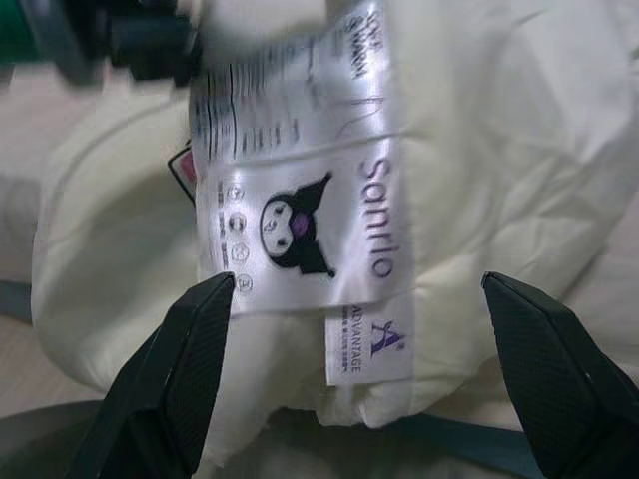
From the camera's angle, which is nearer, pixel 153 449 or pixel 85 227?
pixel 153 449

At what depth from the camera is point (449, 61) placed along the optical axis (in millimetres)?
151

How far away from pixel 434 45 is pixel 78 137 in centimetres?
27.4

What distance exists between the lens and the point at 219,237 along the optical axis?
0.170 meters

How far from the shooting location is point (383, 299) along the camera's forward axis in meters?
0.150

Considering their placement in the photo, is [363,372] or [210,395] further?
[363,372]

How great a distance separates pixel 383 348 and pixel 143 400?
0.105 meters

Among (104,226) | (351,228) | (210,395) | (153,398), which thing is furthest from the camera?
(104,226)

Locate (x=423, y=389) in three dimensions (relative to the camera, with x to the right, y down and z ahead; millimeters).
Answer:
(44, 66, 169)

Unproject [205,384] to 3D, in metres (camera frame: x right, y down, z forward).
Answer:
(-0.024, 0.032, 0.085)

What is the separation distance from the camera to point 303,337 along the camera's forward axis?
0.167m

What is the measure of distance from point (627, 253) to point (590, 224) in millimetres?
57

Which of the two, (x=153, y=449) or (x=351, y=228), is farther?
(x=351, y=228)

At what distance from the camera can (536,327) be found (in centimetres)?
8.5

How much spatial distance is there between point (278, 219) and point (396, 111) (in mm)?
60

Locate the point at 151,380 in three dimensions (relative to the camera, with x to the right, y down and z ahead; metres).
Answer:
(-0.029, 0.026, 0.070)

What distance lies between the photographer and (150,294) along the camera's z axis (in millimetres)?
233

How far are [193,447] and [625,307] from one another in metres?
0.225

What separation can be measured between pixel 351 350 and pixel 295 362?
3.2 cm

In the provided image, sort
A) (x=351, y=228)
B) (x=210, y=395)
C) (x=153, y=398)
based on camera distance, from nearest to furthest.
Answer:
(x=153, y=398)
(x=210, y=395)
(x=351, y=228)

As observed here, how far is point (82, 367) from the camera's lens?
0.241 meters

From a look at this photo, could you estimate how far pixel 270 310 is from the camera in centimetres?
16.1

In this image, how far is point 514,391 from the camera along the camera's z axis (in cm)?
9.4
